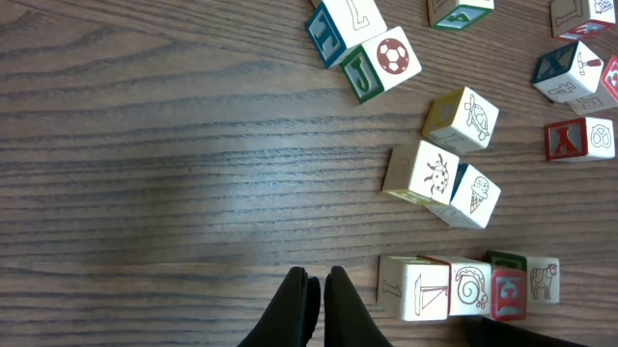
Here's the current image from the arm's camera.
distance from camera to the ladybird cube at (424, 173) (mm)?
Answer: 178
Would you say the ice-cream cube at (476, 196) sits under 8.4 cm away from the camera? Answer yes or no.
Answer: No
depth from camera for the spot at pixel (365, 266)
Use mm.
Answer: 195
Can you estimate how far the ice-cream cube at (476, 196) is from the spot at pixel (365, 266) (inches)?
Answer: 3.2
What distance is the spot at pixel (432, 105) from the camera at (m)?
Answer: 0.221
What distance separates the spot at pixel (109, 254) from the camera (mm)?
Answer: 152
